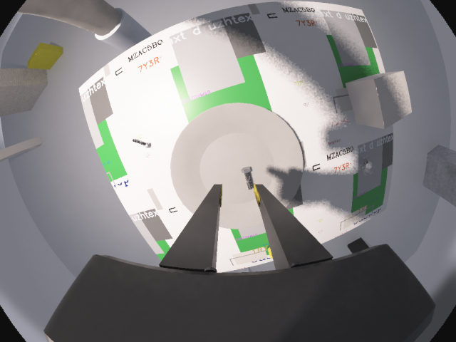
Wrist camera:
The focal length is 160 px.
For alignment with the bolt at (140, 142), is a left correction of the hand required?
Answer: yes
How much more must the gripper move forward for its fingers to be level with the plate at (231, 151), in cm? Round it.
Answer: about 15 centimetres
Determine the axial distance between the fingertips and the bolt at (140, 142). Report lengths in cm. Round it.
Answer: about 15 centimetres
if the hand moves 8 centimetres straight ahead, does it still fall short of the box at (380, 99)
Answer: no
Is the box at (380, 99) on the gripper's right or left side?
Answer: right
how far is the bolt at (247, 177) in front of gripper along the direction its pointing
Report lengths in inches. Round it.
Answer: about 6 inches
